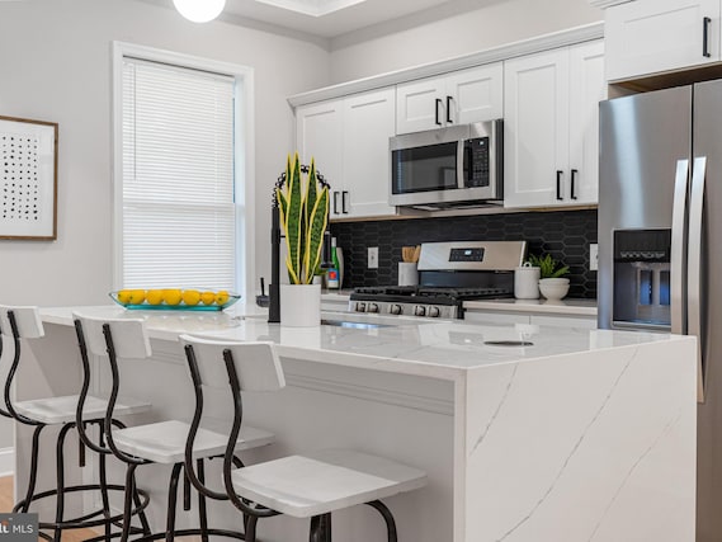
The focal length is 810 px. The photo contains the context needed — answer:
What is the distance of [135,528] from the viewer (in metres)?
2.94

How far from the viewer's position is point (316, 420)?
2363mm

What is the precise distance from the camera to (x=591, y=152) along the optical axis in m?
3.87

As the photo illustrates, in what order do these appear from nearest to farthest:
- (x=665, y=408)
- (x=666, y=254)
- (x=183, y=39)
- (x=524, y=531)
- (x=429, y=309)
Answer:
1. (x=524, y=531)
2. (x=665, y=408)
3. (x=666, y=254)
4. (x=429, y=309)
5. (x=183, y=39)

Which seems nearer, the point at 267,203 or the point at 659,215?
the point at 659,215

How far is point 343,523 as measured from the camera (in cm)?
228

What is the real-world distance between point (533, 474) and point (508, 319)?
223cm

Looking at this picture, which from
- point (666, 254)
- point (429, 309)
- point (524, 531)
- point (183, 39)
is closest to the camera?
point (524, 531)

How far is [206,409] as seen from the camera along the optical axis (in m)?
2.82

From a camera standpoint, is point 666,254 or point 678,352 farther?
point 666,254

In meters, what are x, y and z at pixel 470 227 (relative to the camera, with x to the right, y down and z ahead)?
(0.66, -0.26, 4.87)

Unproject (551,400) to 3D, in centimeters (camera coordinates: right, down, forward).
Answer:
(40, 27, 171)

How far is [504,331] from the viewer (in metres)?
2.33

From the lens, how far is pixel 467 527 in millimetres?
1546

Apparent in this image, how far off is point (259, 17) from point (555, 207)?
235 centimetres

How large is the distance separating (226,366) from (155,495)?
153cm

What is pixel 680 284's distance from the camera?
2973mm

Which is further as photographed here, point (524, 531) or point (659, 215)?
point (659, 215)

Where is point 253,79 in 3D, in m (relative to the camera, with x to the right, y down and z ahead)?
(-0.70, -1.24, 5.24)

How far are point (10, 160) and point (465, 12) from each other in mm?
2727

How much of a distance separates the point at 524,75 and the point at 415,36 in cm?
121

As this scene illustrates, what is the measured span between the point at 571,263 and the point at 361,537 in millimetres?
2555

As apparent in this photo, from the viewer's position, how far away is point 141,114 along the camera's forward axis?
4.78 m
